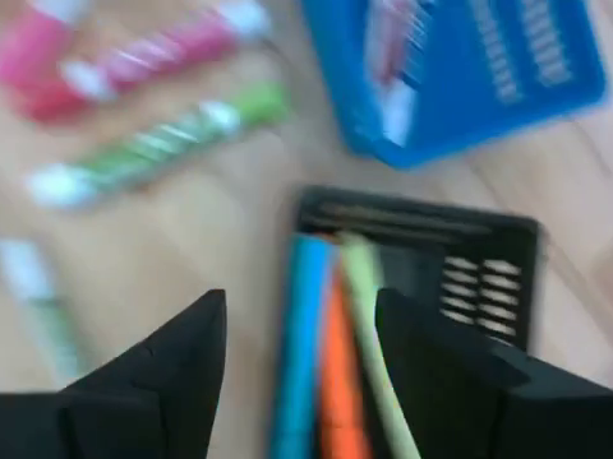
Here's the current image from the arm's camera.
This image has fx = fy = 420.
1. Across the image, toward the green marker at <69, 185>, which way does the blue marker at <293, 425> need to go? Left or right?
Left
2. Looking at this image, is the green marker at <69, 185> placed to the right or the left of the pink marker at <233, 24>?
Left
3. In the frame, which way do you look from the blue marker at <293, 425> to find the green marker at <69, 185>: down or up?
Up
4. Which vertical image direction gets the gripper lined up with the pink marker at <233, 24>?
Up
